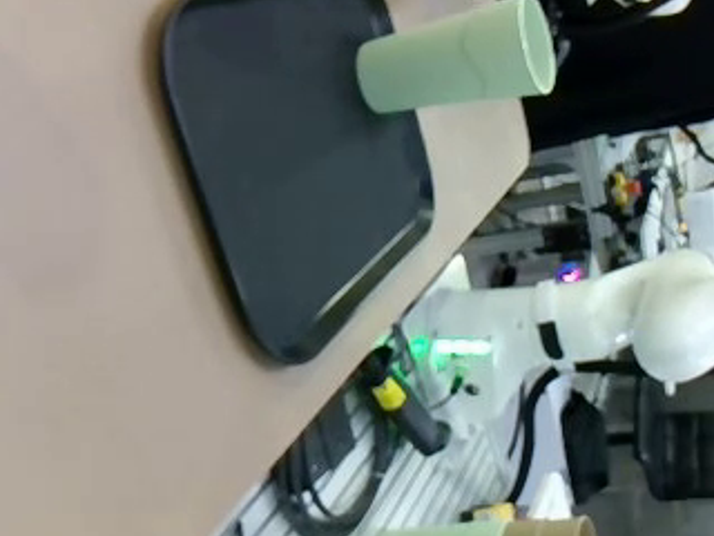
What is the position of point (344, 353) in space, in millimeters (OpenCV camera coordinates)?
(-10, 67, 637)

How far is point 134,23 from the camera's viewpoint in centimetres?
47.1

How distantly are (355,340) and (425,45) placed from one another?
0.825 feet

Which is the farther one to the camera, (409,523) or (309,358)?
(409,523)

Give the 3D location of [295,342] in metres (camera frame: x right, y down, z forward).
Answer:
(-0.044, 0.053, 0.576)

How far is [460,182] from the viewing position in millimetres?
897

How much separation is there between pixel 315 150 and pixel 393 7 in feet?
0.791

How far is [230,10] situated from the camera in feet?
1.819

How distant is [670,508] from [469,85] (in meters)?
3.626

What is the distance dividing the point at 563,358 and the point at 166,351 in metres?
0.700

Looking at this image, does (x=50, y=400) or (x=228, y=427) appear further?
(x=228, y=427)

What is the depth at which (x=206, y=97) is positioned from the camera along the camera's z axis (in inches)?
20.65

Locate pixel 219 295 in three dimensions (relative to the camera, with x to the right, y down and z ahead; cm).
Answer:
(-8.8, 1.8, 51.6)

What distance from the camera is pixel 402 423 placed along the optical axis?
0.956 meters

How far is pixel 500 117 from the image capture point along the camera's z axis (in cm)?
105.5

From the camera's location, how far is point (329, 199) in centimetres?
64.9

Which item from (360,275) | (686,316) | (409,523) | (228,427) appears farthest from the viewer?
(409,523)

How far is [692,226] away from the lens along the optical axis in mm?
2456

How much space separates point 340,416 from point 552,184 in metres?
2.096

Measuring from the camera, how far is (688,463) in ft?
10.035

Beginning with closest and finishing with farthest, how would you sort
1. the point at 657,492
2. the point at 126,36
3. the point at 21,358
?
the point at 21,358 → the point at 126,36 → the point at 657,492

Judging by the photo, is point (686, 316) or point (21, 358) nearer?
point (21, 358)

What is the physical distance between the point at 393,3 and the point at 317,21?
0.548ft
